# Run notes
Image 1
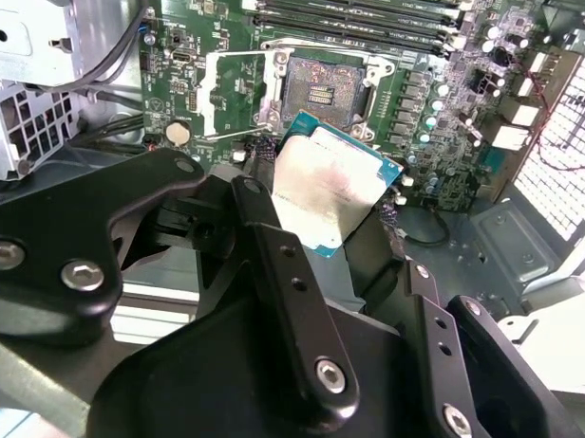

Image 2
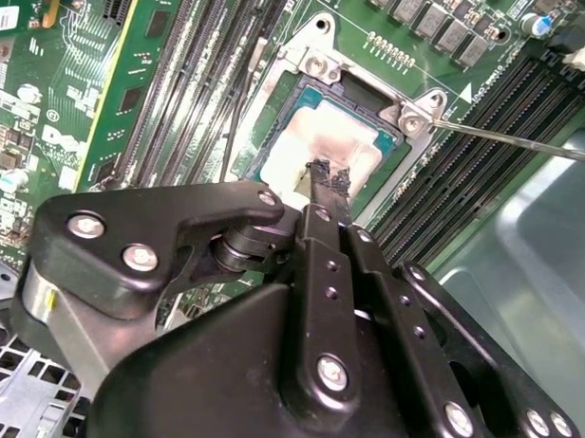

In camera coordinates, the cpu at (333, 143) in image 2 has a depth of 15.8 cm.
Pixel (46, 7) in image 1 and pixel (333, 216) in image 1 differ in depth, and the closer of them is pixel (333, 216) in image 1.
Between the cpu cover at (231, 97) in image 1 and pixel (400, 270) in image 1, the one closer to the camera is pixel (400, 270) in image 1.
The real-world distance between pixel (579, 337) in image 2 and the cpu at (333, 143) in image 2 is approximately 11.4 cm.
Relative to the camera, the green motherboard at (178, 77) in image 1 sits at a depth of 29.4 cm.
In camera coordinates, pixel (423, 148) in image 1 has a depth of 32.5 cm.
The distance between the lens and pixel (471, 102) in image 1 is 30.1 cm.
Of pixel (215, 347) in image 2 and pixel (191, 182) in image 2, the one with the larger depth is pixel (191, 182) in image 2.
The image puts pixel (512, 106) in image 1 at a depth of 28.3 cm.
